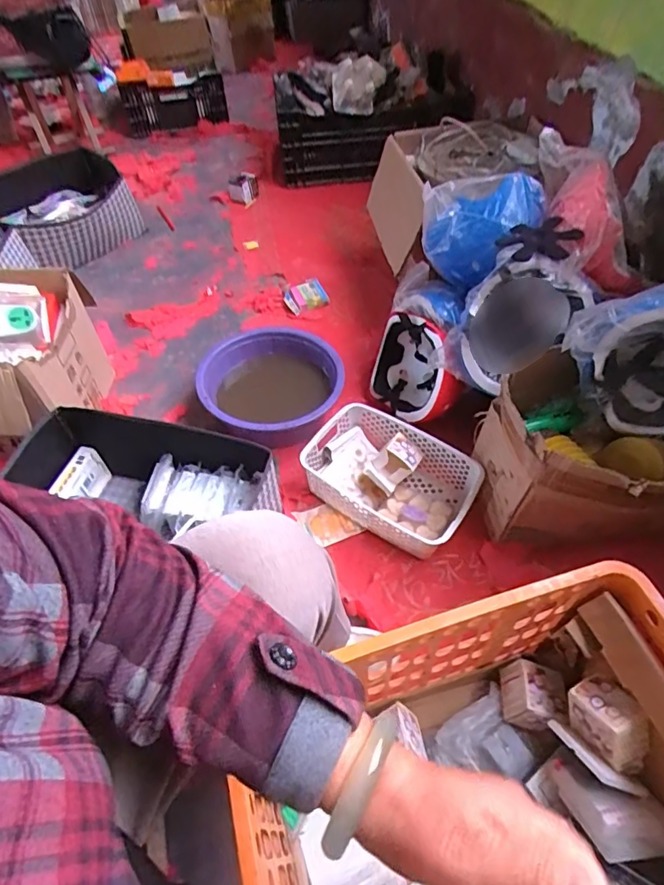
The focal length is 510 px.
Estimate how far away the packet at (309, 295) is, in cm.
135.3
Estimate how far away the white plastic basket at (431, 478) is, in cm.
93.4
